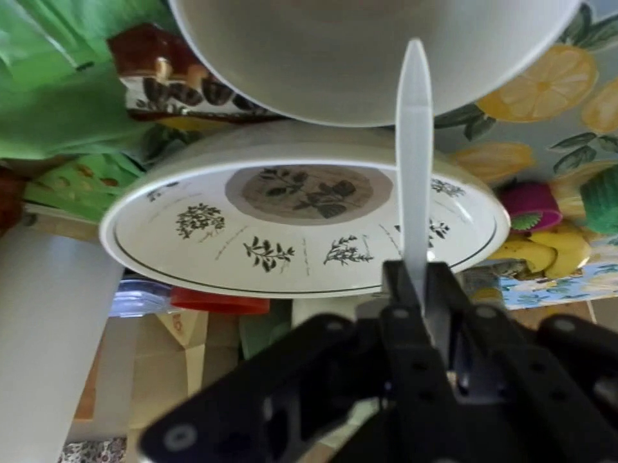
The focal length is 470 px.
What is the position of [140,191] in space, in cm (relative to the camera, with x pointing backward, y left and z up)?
(-28.2, 9.8, 2.3)

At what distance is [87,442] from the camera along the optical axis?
40.79 inches

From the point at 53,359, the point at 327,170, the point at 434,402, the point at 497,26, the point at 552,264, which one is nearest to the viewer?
the point at 434,402

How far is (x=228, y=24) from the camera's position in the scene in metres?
0.199

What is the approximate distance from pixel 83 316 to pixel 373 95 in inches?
15.28

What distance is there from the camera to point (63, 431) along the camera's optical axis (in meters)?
0.460

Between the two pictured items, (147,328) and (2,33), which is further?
(147,328)

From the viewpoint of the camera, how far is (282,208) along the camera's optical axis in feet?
1.482

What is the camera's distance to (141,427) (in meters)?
0.728

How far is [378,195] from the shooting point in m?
0.432

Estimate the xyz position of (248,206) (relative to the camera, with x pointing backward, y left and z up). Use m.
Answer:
(-0.448, 0.057, 0.023)

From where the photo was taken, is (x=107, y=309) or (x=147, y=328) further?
(x=147, y=328)

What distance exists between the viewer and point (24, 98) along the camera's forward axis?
268mm

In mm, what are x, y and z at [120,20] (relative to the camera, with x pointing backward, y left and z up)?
(-242, 94, 106)

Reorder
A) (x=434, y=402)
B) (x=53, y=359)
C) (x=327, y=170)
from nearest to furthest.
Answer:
(x=434, y=402) → (x=327, y=170) → (x=53, y=359)

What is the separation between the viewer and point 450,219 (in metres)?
0.393

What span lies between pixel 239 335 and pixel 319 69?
51.1 cm

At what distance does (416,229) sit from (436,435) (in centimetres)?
9.0

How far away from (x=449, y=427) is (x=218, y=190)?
0.359 meters

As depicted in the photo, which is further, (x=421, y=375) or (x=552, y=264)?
(x=552, y=264)

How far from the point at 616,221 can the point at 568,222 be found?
0.085 m

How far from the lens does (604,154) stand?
0.382m

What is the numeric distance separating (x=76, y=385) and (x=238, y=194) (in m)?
0.249
